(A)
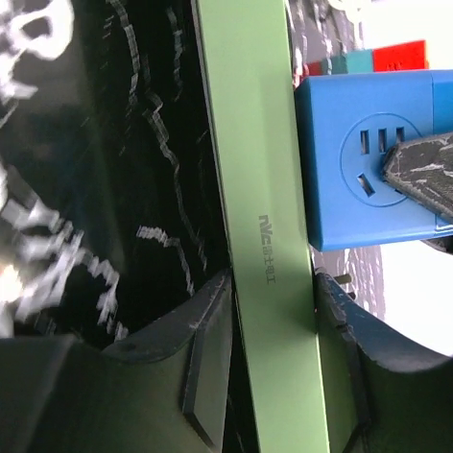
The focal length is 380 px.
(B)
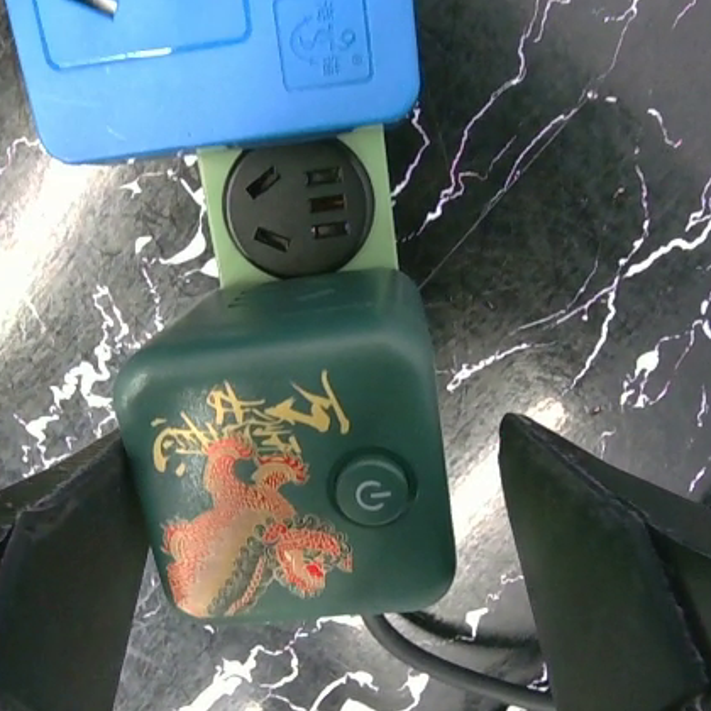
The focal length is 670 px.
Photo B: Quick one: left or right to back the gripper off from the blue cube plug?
Right

